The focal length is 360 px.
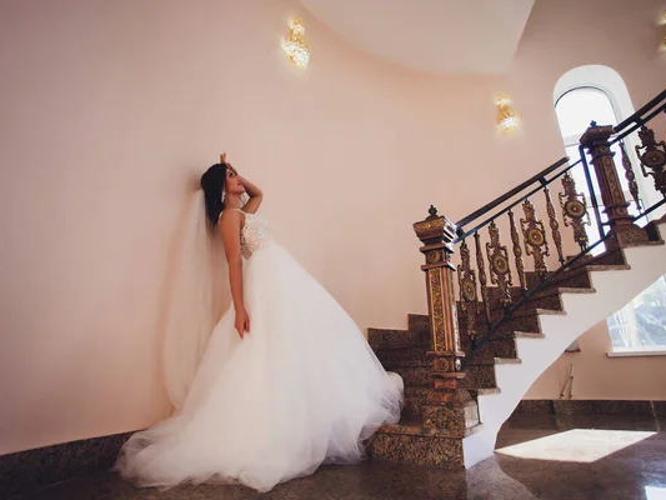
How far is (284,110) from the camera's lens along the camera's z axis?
319 cm

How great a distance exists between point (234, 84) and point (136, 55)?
797 millimetres

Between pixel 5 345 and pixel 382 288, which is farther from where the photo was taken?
pixel 382 288

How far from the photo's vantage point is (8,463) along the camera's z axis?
52.4 inches

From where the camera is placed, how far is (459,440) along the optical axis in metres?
1.73

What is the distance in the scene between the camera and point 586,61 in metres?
4.68

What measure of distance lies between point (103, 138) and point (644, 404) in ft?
16.3

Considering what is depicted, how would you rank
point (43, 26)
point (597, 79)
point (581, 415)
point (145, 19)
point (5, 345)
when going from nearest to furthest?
point (5, 345), point (43, 26), point (145, 19), point (581, 415), point (597, 79)

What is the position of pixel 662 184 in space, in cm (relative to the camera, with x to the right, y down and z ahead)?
(257, -51, 278)

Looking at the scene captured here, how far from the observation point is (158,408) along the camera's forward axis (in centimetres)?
189

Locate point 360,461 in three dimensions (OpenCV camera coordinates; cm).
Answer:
(14, 108, 184)

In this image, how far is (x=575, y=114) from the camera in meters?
4.95

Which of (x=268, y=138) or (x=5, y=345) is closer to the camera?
(x=5, y=345)

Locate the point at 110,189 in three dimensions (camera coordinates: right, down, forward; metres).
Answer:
(-1.12, -0.30, 1.84)

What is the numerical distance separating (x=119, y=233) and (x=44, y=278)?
40 cm

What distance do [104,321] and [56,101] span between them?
1.03m

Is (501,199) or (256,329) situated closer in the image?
(256,329)

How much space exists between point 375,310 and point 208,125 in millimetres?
2186

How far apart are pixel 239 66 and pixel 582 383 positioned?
14.7 feet

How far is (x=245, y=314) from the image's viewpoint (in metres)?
1.87

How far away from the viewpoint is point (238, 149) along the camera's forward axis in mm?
2672

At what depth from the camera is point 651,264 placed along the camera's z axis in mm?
2688

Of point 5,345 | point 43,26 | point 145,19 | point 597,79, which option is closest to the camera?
point 5,345
